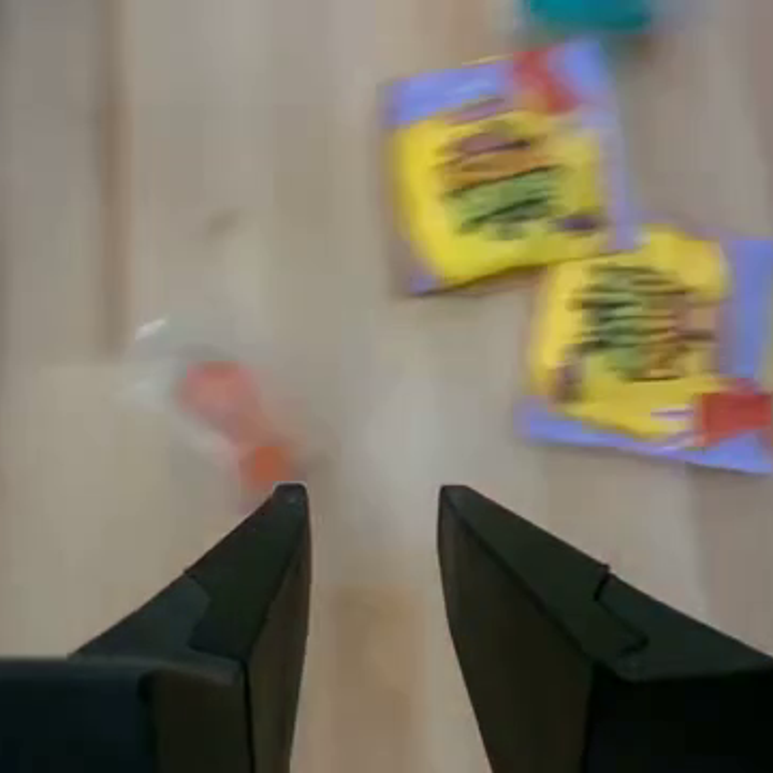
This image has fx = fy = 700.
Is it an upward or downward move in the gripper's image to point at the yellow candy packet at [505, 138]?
up
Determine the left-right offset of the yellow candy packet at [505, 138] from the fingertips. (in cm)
right: 5.4 cm
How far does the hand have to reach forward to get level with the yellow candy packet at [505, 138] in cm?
15.2 cm
